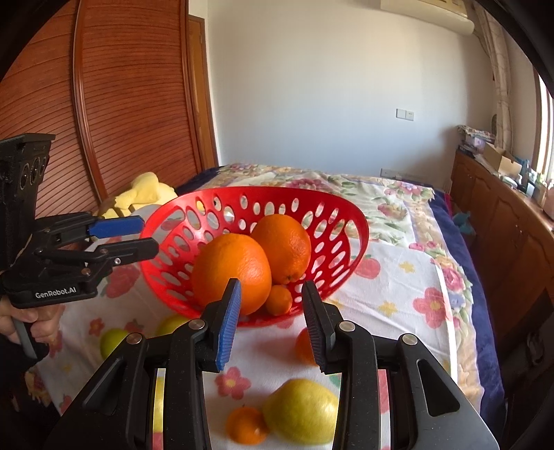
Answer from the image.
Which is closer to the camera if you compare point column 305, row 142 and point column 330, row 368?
point column 330, row 368
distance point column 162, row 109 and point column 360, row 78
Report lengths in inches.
61.8
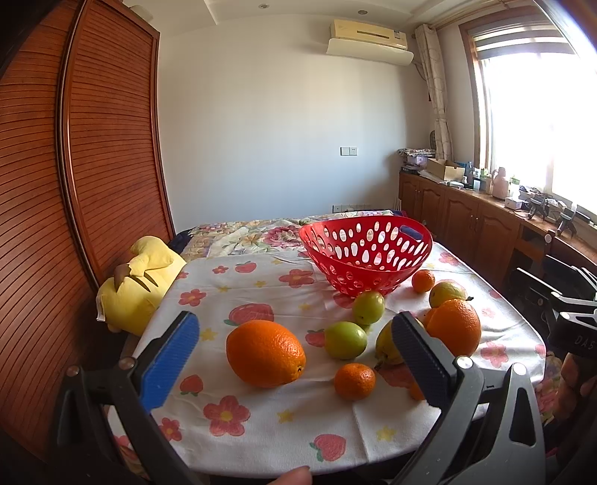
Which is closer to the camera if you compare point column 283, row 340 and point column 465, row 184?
point column 283, row 340
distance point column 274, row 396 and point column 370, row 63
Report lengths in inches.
102.3
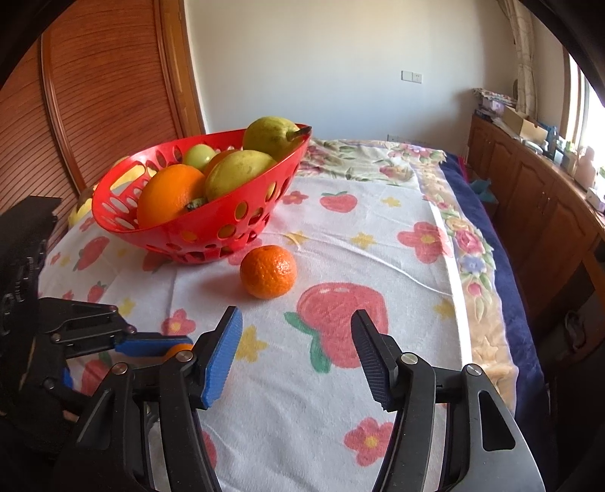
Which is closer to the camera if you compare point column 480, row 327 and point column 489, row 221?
point column 480, row 327
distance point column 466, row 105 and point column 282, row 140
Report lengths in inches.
82.9
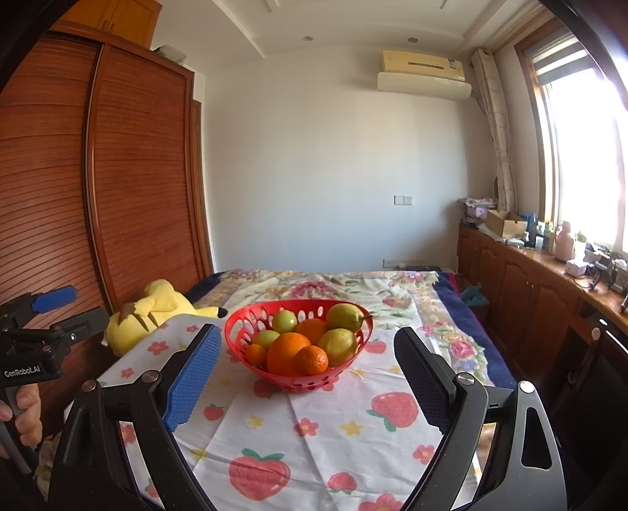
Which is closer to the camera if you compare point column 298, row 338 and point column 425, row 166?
point column 298, row 338
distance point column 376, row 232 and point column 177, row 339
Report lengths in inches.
76.7
